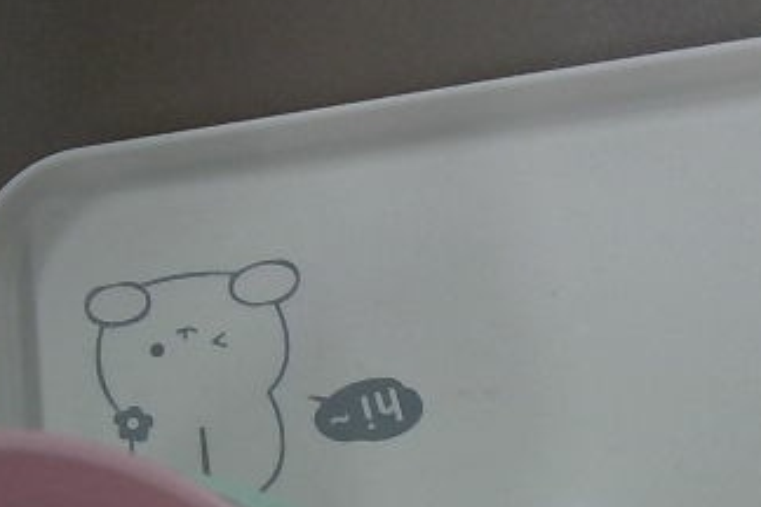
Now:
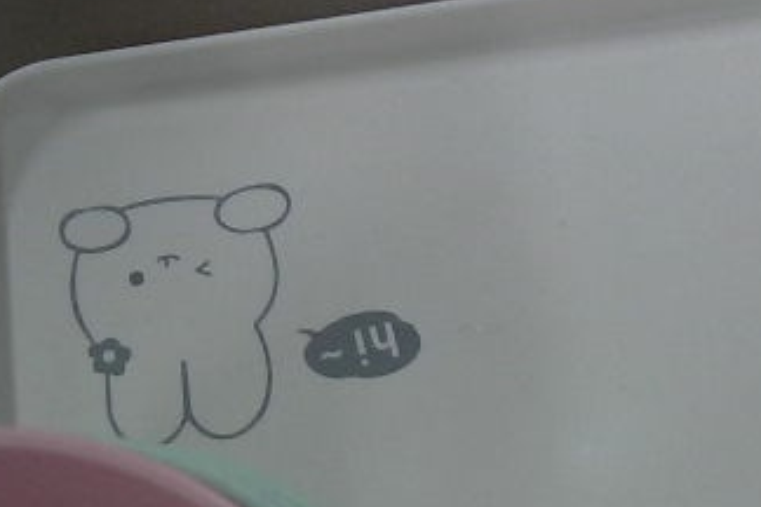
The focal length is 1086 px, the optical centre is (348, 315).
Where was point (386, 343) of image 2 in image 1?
[390, 408]
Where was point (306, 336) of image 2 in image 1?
[316, 403]
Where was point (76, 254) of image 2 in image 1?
[101, 328]
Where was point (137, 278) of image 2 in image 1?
[157, 349]
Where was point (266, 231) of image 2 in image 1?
[277, 304]
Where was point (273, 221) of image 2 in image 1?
[284, 295]
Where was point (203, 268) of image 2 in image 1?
[219, 340]
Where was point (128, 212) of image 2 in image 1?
[148, 288]
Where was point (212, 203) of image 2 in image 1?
[227, 278]
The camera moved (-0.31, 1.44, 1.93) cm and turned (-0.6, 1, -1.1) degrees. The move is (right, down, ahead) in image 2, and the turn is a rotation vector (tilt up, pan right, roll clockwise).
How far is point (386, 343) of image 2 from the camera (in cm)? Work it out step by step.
Same point in image 1: (390, 408)
Lens distortion: small
Corrected for the turn = (390, 408) rotated by (0.6, -1, 1.1) degrees = (369, 397)
Disparity in y = 397 - 343 = 54 px
Pixels from centre = 397 - 315 = 82 px
Depth = (focal length * move down - pixels from centre * move ahead) / disparity = (1086 * 1.44 - 82 * 1.93) / 54 = (1563.84 - 158.26) / 54 = 1405.58 / 54 = 26.0 cm
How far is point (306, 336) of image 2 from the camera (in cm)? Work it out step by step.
Same point in image 1: (316, 403)
Lens distortion: small
Corrected for the turn = (316, 403) rotated by (0.6, -1, 1.1) degrees = (295, 391)
Disparity in y = 391 - 336 = 55 px
Pixels from centre = 391 - 315 = 76 px
Depth = (focal length * move down - pixels from centre * move ahead) / disparity = (1086 * 1.44 - 76 * 1.93) / 55 = (1563.84 - 146.68) / 55 = 1417.16 / 55 = 25.8 cm
